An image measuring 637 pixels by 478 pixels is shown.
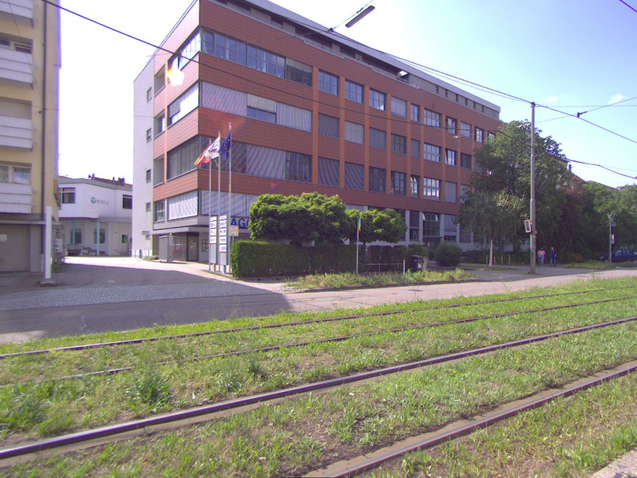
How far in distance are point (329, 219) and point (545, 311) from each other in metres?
11.9

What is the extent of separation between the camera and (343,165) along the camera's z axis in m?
41.5

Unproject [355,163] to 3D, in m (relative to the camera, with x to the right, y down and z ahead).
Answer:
(4.05, -7.92, 42.62)

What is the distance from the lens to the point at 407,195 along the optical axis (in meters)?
47.6

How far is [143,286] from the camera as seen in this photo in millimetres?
14153

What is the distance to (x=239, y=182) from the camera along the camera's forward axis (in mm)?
33564

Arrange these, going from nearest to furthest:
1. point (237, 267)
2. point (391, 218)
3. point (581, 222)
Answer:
point (237, 267) → point (391, 218) → point (581, 222)

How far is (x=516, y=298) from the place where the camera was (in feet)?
34.7

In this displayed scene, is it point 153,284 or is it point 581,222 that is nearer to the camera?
point 153,284

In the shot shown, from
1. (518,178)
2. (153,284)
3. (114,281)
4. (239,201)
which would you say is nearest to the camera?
(153,284)

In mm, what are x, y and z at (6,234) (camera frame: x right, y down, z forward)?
(-14518, -204, 18246)

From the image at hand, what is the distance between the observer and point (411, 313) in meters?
8.20

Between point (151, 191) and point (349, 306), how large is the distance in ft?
120

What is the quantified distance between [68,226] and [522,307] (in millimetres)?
69086

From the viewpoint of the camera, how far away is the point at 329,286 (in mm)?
15562

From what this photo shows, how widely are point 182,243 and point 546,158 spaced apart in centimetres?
3454

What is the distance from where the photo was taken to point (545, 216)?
35.9 metres

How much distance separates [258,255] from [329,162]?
932 inches

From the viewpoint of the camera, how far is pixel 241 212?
33.8 m

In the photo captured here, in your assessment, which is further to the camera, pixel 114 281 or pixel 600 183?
pixel 600 183

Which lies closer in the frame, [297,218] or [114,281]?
[114,281]

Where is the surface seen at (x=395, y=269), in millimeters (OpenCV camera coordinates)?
(3695, 1429, 18940)

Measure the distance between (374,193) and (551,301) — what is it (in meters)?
34.2
